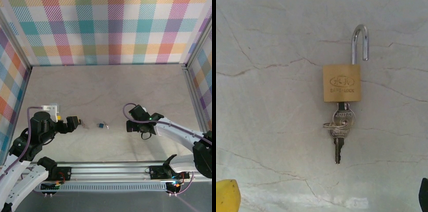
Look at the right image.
Query: how far up or down should you move the gripper, in its own frame, to line up on the brass padlock at (341, 83)?
Result: Up: 1.3 in
Query: Give me the side offset to the brass padlock at (341, 83), measured from the fingertips.
Result: Right: 0.3 in
Query: What's the forward offset of the brass padlock at (341, 83) from the fingertips along the tool axis?
Result: ~2.3 in
